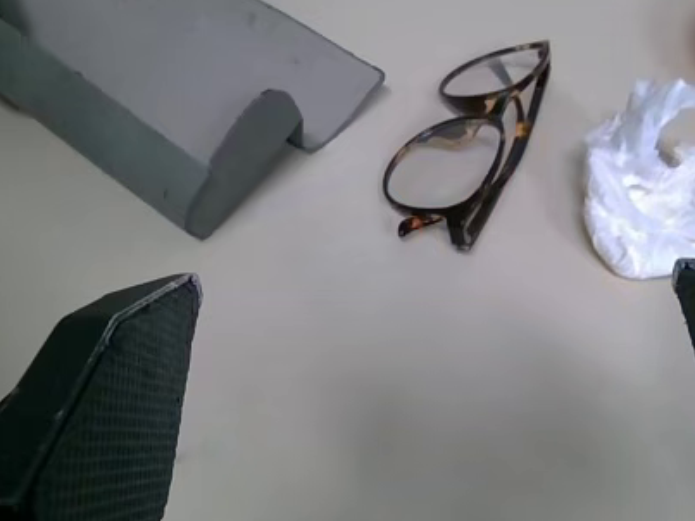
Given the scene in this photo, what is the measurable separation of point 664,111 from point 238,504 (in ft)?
0.656

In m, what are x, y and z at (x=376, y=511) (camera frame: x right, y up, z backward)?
(0.008, -0.070, -0.192)

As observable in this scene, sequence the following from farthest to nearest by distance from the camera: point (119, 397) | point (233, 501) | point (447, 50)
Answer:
point (447, 50)
point (233, 501)
point (119, 397)

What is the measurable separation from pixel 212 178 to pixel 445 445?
0.381ft

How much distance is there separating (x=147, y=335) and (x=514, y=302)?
17.9 centimetres

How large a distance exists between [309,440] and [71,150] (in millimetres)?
152

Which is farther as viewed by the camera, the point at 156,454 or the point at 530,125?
the point at 530,125

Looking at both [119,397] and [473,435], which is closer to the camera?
[119,397]

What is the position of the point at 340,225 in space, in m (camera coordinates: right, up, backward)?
(-0.002, 0.013, -0.258)

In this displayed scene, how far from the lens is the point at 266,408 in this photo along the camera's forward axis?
0.209 metres

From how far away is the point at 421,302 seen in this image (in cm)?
23.7

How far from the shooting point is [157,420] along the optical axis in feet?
0.276

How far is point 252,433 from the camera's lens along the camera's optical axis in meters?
0.203

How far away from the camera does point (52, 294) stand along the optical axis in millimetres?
228

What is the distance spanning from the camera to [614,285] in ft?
0.816

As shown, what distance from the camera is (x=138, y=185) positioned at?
0.809 feet

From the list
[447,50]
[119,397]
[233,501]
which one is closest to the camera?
[119,397]

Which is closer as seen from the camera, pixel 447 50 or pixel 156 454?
pixel 156 454

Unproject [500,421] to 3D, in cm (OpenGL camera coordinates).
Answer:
(4.8, -5.0, -21.0)

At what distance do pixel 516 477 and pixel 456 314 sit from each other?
59mm

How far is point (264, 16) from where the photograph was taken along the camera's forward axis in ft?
1.082

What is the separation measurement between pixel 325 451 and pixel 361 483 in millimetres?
14

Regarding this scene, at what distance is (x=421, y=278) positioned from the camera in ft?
0.802
